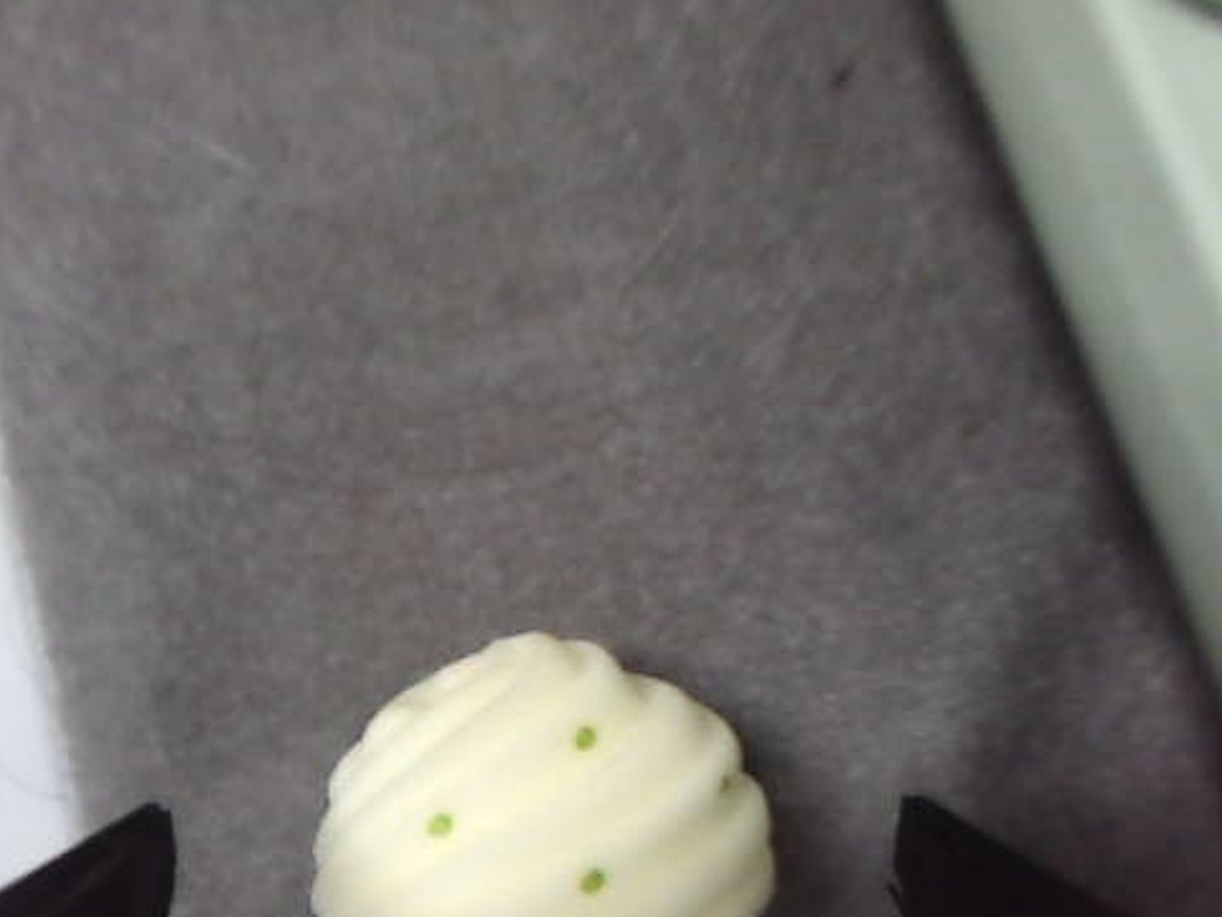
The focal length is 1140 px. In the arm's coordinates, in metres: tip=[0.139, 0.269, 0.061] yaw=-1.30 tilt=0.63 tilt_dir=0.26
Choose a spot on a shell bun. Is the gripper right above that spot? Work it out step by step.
Shell bun: at (547, 892)
Spot straight below the gripper: (543, 842)
Gap right in the image: about 0.000 m
Gap up in the image: about -0.006 m
Image right, in the arm's axes = (cos(yaw), sin(yaw)) = (cos(-1.30), sin(-1.30)) = (0.267, -0.964)
Image up, in the arm's axes = (-sin(yaw), cos(yaw)) = (0.964, 0.267)
Move = gap right * image right + gap up * image up = 0.000 * (0.267, -0.964) + (-0.006) * (0.964, 0.267) = (-0.006, -0.002) m
New position = tip + move = (0.139, 0.269) + (-0.006, -0.002) = (0.133, 0.267) m
Length of the move = sqrt((-0.006)^2 + (-0.002)^2) = 0.006 m
Lined up (within 0.02 m)? 0.006 < 0.02, so yes
